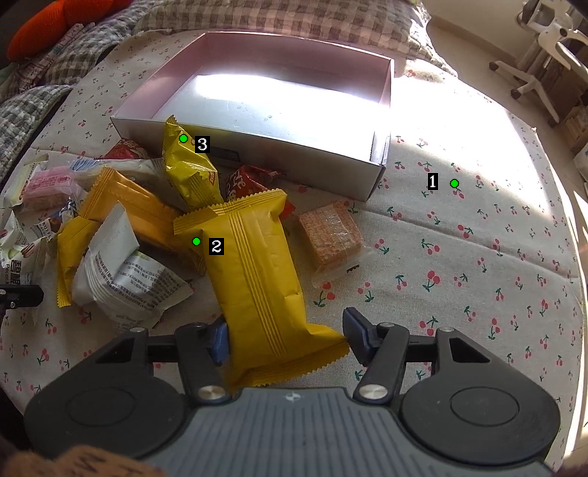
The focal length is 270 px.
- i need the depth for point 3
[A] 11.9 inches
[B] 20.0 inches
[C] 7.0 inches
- [C] 7.0 inches
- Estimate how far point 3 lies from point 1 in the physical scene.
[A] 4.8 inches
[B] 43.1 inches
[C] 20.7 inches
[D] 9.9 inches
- [D] 9.9 inches
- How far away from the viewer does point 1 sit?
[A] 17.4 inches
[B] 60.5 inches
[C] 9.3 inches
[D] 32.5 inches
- [C] 9.3 inches
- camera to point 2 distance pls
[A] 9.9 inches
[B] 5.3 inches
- [B] 5.3 inches
